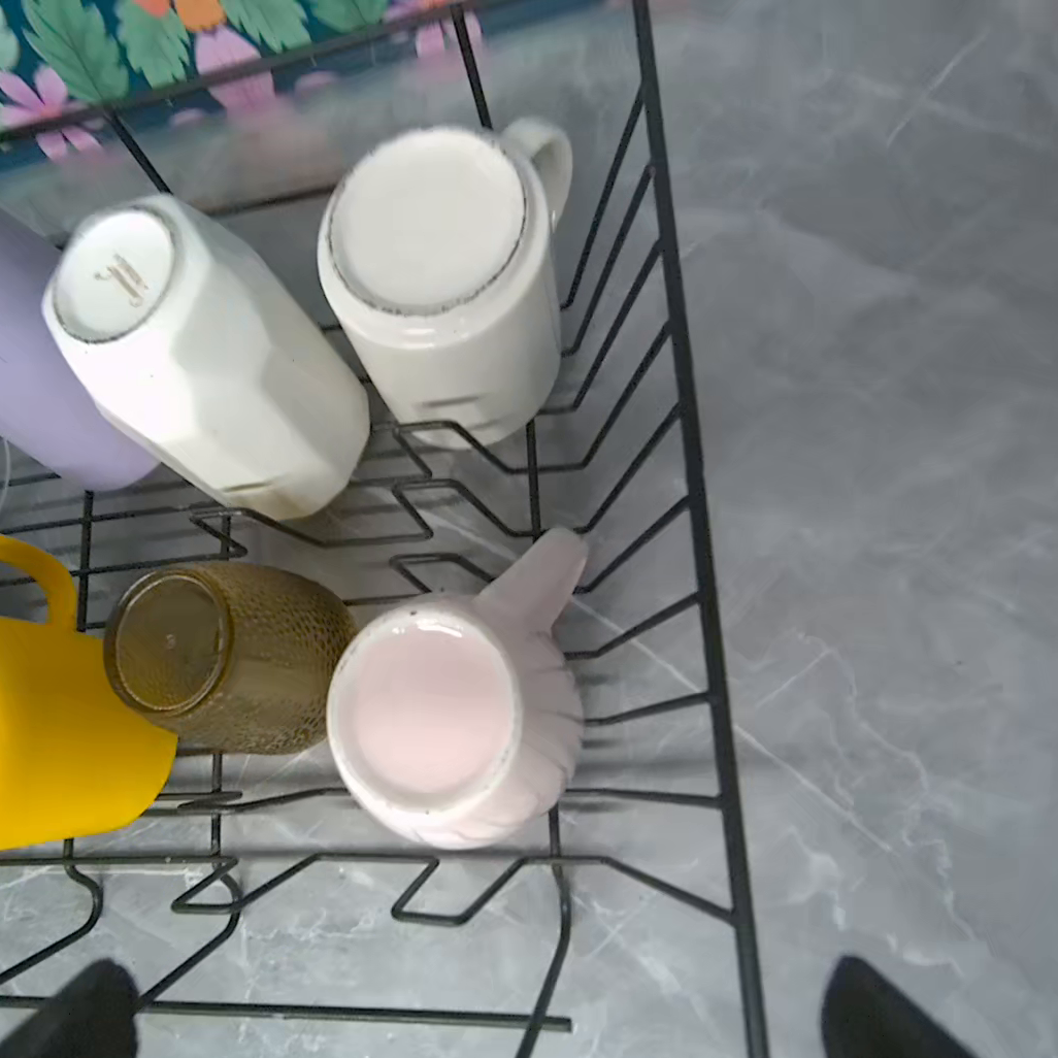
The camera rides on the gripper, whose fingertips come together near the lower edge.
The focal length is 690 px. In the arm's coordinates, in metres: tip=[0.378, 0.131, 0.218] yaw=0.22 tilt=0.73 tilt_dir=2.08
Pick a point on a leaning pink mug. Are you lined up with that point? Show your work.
Leaning pink mug: at (442, 727)
Spot straight below the gripper: (581, 852)
Error right in the picture ≈ -0.023 m
Error up in the picture ≈ 0.039 m
Picture right, in the arm's axes = (cos(yaw), sin(yaw)) = (cos(0.22), sin(0.22)) = (0.976, 0.218)
Picture up, in the arm's axes = (-sin(yaw), cos(yaw)) = (-0.218, 0.976)
Move = error right * picture right + error up * picture up = -0.023 * (0.976, 0.218) + 0.039 * (-0.218, 0.976) = (-0.031, 0.033) m
Target = tip + move = (0.378, 0.131) + (-0.031, 0.033) = (0.347, 0.164) m
Distance to move = sqrt((-0.031)^2 + 0.033^2) = 0.045 m
Lined up (within 0.02 m)? 0.045 >= 0.02, so no
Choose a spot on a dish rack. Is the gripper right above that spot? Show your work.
Dish rack: at (736, 880)
Spot straight below the gripper: (581, 852)
Error right in the picture ≈ 0.047 m
Error up in the picture ≈ 0.005 m (measured parallel to the ground, though from here the point appears below the landing spot)
Picture right, in the arm's axes = (cos(yaw), sin(yaw)) = (cos(0.22), sin(0.22)) = (0.976, 0.218)
Picture up, in the arm's axes = (-sin(yaw), cos(yaw)) = (-0.218, 0.976)
Move = error right * picture right + error up * picture up = 0.047 * (0.976, 0.218) + 0.005 * (-0.218, 0.976) = (0.045, 0.015) m
Target = tip + move = (0.378, 0.131) + (0.045, 0.015) = (0.423, 0.146) m
Distance to move = sqrt(0.045^2 + 0.015^2) = 0.047 m
Lined up (within 0.02 m)? 0.047 >= 0.02, so no
